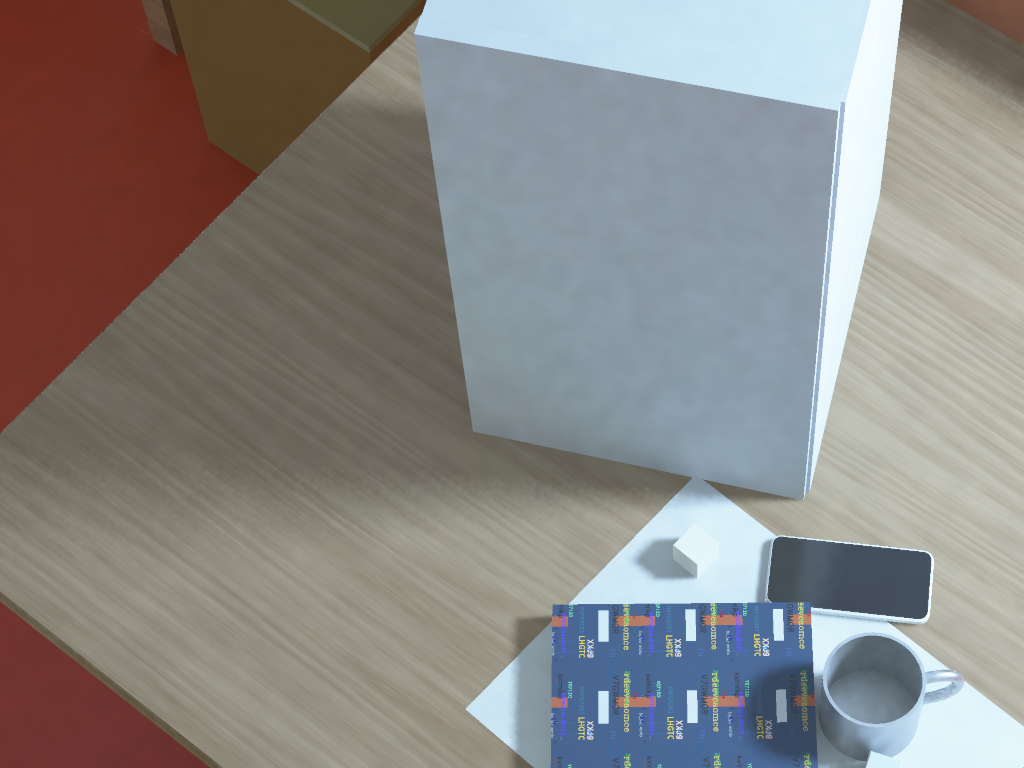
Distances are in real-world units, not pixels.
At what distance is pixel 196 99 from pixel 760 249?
173.2 cm

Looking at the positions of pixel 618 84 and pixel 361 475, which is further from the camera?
pixel 361 475

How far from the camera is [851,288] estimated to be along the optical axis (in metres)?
2.350

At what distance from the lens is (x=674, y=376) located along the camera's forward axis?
86.84 inches

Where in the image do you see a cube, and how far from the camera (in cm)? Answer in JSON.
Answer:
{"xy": [696, 550], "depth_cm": 228.9}

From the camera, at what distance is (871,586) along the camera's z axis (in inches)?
89.96

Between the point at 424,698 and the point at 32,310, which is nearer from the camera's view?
the point at 424,698

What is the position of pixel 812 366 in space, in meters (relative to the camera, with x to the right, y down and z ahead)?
(0.249, -0.015, 2.130)

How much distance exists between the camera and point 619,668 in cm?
224.2

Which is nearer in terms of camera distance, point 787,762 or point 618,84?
point 618,84

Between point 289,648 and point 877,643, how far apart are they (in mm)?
522

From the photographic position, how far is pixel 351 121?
2.580 m

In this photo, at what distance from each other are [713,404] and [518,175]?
34.0 centimetres

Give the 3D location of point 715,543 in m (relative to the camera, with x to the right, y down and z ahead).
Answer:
(0.182, 0.142, 2.292)

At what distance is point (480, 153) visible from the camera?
198.4cm

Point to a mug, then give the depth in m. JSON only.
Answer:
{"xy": [876, 695], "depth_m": 2.238}

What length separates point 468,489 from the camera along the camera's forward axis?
2.366 meters

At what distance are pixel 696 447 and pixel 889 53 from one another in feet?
1.279

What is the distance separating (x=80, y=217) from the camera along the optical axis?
349.5cm
